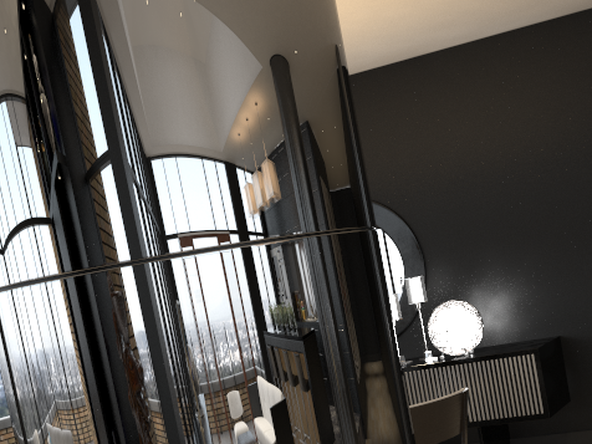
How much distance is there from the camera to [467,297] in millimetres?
7367

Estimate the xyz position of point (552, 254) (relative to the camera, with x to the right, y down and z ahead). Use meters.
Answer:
(1.66, 0.21, 7.11)

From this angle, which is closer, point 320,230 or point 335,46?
point 320,230

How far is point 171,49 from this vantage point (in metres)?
1.72

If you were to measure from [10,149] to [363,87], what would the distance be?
6097 mm

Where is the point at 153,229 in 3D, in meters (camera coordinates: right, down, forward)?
(-0.21, 0.01, 1.67)

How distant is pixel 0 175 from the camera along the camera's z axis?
5.52 feet

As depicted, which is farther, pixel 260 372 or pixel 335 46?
pixel 335 46

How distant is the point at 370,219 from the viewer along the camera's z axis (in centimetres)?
208

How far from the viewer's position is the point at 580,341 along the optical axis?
23.1ft

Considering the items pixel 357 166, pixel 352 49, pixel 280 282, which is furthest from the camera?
pixel 352 49

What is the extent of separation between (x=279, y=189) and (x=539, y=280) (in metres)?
5.60

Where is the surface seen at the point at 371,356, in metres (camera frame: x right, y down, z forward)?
(0.13, 0.24, 1.94)

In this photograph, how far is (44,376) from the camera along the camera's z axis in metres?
1.66

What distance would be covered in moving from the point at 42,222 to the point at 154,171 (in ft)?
0.60

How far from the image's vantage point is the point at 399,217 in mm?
7541

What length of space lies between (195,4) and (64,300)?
0.50 metres

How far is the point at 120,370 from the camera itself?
164 cm

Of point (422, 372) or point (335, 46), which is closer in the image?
point (335, 46)

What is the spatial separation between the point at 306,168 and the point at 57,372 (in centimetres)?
54

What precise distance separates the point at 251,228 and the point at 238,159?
4.2 inches

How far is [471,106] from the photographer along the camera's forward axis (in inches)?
288

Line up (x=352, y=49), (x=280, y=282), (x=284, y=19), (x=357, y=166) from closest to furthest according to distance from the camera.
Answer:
(x=280, y=282) < (x=284, y=19) < (x=357, y=166) < (x=352, y=49)
